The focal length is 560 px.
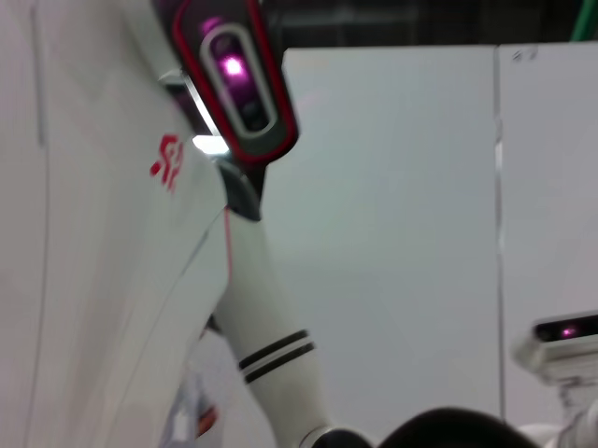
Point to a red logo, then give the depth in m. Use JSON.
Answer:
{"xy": [167, 158], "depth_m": 0.293}

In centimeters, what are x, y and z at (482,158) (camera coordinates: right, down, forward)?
(28.8, -11.0, 92.4)

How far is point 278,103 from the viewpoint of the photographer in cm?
32.8

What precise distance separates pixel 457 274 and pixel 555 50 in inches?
17.69

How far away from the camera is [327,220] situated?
0.933m

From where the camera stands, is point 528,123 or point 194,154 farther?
point 528,123

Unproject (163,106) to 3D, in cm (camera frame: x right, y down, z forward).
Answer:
(-7.2, -6.0, 28.8)

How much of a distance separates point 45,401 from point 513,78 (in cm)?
93.6

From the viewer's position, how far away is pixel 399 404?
0.794 m

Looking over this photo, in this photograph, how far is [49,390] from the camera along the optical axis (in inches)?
9.14

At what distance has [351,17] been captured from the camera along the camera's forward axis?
6.637 ft

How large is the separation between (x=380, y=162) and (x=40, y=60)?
2.577 feet

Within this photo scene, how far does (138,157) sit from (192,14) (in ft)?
0.236

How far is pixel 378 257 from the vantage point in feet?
2.912

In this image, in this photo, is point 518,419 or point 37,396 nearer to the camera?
point 37,396

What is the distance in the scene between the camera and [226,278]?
1.436ft

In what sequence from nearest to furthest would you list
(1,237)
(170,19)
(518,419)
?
(1,237)
(170,19)
(518,419)

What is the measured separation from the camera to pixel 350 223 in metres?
0.922
